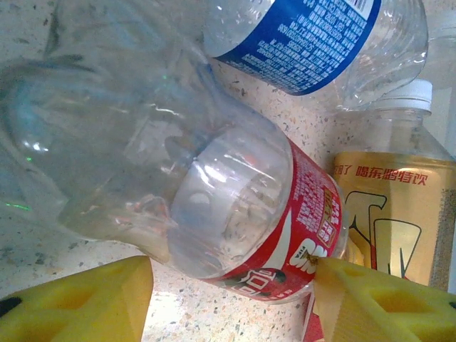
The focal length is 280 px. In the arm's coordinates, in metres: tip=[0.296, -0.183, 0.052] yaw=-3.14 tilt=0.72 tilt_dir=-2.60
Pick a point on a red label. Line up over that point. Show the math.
Red label: pixel (282, 266)
Going straight down, the gripper lands at: (231, 272)
Error right in the picture ≈ 0.011 m
Error up in the picture ≈ 0.004 m
Picture right, in the arm's axes = (cos(yaw), sin(yaw)) = (cos(-3.14), sin(-3.14)) = (-1.000, -0.002)
Picture up, in the arm's axes = (-sin(yaw), cos(yaw)) = (0.002, -1.000)
Move = error right × picture right + error up × picture up = 0.011 × (-1.000, -0.002) + 0.004 × (0.002, -1.000) = (-0.011, -0.004) m
Target = tip + move = (0.296, -0.183) + (-0.011, -0.004) = (0.285, -0.187) m
Distance to move = √((-0.011)² + (-0.004)²) = 0.012 m
Lined up before moving (within 0.02 m)? 0.012 < 0.02, so yes
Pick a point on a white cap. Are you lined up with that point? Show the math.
White cap: pixel (414, 95)
Going straight down, the gripper lands at: (231, 272)
Error right in the picture ≈ 0.123 m
Error up in the picture ≈ 0.068 m
Picture right, in the arm's axes = (cos(yaw), sin(yaw)) = (cos(-3.14), sin(-3.14)) = (-1.000, -0.002)
Picture up, in the arm's axes = (-sin(yaw), cos(yaw)) = (0.002, -1.000)
Move = error right × picture right + error up × picture up = 0.123 × (-1.000, -0.002) + 0.068 × (0.002, -1.000) = (-0.123, -0.068) m
Target = tip + move = (0.296, -0.183) + (-0.123, -0.068) = (0.173, -0.251) m
Distance to move = √((-0.123)² + (-0.068)²) = 0.141 m
Lined up (within 0.02 m)? 0.141 ≥ 0.02, so no
